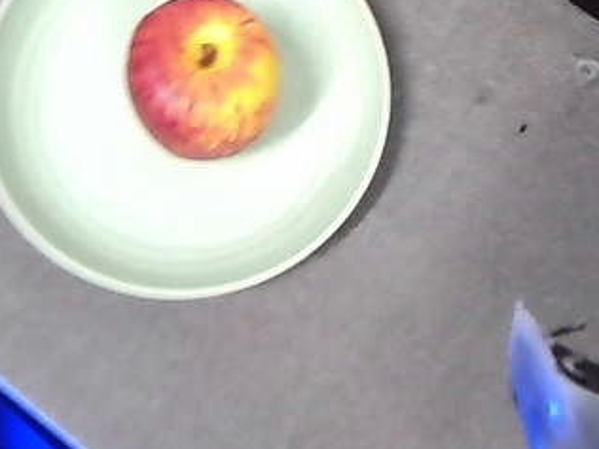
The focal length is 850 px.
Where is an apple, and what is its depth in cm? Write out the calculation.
Pixel: (201, 53)
Opposite edges: (127, 76), (279, 76)
Span in the image = 279 - 127 = 152 px
Actual span ~ 6.5 cm
Depth = focal length * actual span / span in the image = 850 * 6.5 / 152 = 36.3 cm
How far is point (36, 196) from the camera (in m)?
0.413
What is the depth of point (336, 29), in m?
0.422
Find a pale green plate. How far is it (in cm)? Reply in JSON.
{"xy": [139, 220], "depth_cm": 41.7}
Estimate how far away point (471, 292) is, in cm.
40.7
